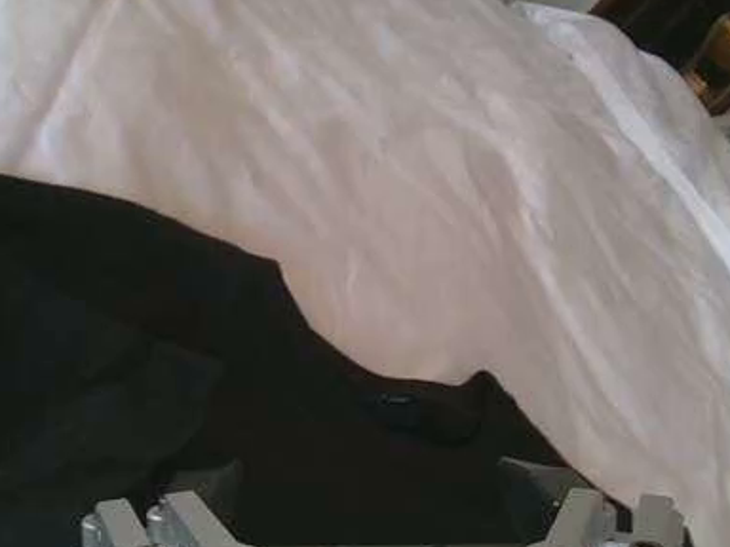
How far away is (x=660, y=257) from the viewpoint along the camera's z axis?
2.843 feet

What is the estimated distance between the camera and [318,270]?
0.415 m

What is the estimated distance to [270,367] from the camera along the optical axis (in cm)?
33.3

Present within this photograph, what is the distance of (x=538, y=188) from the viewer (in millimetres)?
729

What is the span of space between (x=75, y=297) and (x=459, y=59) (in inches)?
26.87

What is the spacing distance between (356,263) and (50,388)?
0.229 m

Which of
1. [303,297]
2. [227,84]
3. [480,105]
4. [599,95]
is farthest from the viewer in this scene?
[599,95]

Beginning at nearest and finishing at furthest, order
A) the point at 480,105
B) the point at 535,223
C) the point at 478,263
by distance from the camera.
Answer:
the point at 478,263 → the point at 535,223 → the point at 480,105

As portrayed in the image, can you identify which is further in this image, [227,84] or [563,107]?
[563,107]

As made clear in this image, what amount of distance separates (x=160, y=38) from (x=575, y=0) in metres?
3.370

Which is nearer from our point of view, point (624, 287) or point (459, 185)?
point (459, 185)

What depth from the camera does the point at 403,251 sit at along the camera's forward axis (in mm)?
488

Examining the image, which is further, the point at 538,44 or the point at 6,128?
the point at 538,44

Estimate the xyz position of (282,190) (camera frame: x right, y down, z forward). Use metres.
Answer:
(-0.048, -0.048, 0.439)

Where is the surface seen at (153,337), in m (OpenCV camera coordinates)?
(-0.087, 0.026, 0.303)

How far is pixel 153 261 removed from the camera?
1.063 feet

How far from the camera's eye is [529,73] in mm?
1059

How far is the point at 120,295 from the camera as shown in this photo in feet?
1.004

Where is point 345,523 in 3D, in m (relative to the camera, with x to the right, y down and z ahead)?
(-0.008, 0.102, 0.300)

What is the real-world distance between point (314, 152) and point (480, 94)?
38.9 cm

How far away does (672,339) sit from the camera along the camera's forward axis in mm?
732

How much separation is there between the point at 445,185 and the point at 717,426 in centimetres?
32.7

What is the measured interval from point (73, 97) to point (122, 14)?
0.114 metres
